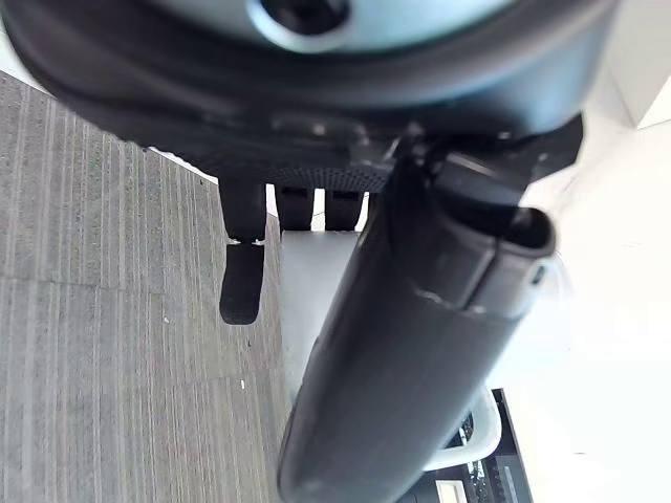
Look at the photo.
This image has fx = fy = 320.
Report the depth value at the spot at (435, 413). About 67 mm.
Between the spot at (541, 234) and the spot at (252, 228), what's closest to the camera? Should be the spot at (541, 234).
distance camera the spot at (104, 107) Looks like 50 mm.
